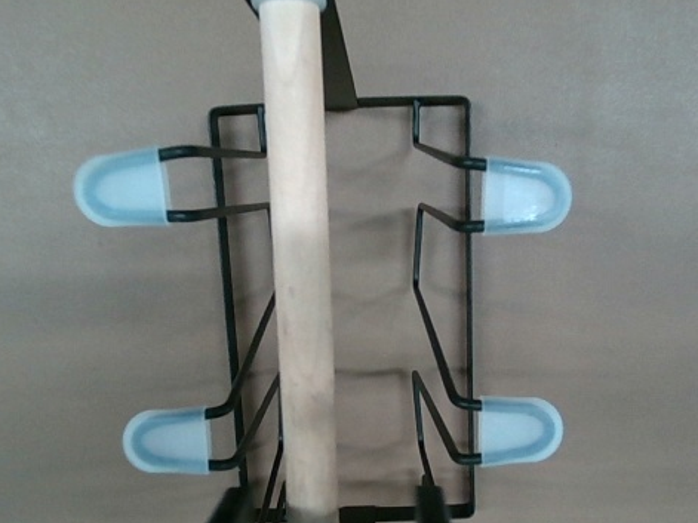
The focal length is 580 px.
the spot at pixel (237,86) z distance from camera	0.300 meters.
pale wooden rod visible	Y.
sensor-to-spot at pixel (365,37) distance	0.293 meters.
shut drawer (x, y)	No shut drawer in this image.
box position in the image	Not in frame.
